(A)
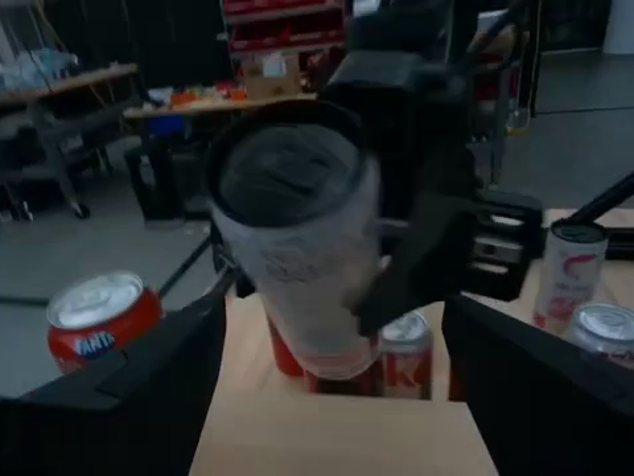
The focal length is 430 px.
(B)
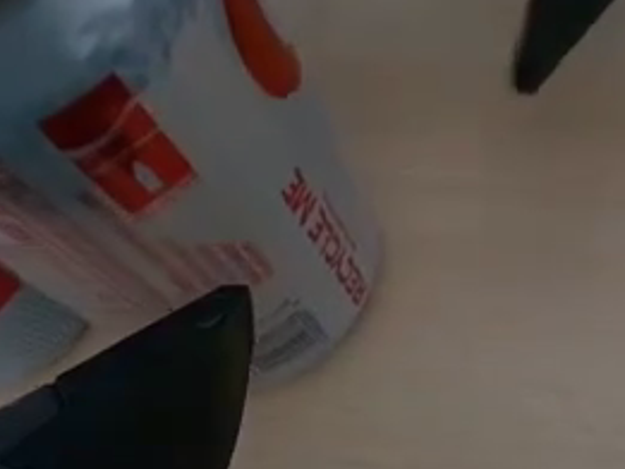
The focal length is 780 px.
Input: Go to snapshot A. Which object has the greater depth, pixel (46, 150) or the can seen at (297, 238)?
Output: Pixel (46, 150)
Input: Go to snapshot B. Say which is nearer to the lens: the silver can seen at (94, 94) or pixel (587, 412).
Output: The silver can seen at (94, 94)
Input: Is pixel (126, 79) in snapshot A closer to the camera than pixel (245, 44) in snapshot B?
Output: No
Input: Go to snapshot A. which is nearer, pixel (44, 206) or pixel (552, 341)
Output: Pixel (552, 341)
